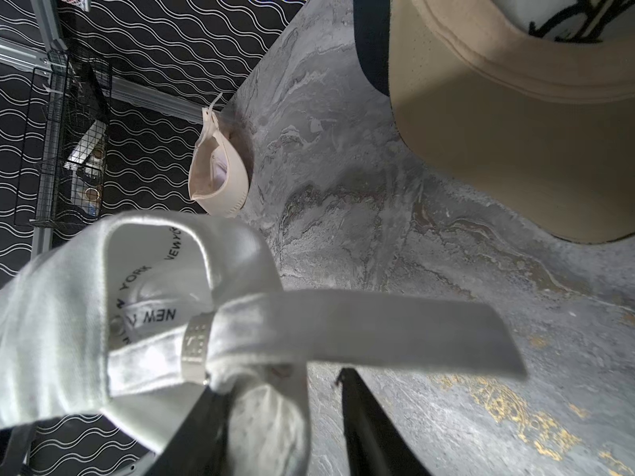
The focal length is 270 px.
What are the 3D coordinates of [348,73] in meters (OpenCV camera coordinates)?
(0.039, -0.209, 0.365)

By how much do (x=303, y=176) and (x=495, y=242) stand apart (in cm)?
27.4

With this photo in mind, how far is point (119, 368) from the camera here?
4.59 inches

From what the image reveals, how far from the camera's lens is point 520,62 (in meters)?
0.170

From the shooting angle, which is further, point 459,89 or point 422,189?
point 422,189

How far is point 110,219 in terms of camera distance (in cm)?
13.4

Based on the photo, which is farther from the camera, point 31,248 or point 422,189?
point 31,248

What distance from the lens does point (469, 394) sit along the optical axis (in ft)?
0.776

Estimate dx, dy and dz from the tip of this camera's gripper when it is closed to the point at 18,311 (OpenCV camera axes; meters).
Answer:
(-0.156, -0.010, 0.035)

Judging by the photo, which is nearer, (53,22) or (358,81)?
(358,81)

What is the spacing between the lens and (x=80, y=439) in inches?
22.73

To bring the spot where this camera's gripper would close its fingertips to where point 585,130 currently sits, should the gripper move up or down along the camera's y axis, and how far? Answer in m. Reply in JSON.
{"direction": "up", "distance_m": 0.103}

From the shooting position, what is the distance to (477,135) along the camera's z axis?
204mm

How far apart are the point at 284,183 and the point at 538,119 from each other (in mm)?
354

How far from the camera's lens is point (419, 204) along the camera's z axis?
0.278 metres

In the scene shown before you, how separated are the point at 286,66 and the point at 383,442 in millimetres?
551

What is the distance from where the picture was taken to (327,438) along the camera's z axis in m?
0.354

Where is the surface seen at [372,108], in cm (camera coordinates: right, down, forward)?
(6.4, -14.7, 32.9)

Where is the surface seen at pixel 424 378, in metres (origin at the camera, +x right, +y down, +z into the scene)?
(0.098, 0.122, 0.264)

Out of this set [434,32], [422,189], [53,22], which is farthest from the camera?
[53,22]

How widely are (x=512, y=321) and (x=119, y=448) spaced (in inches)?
34.51

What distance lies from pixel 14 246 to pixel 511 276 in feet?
2.850

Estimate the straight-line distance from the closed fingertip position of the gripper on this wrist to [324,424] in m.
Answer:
0.321

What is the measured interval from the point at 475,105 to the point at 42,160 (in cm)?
81.2

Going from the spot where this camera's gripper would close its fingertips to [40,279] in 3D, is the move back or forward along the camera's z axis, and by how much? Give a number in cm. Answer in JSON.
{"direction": "forward", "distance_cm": 3.9}

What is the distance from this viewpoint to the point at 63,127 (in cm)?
55.9

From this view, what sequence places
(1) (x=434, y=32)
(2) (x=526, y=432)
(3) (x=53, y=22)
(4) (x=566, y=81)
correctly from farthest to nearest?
(3) (x=53, y=22) > (2) (x=526, y=432) > (1) (x=434, y=32) > (4) (x=566, y=81)
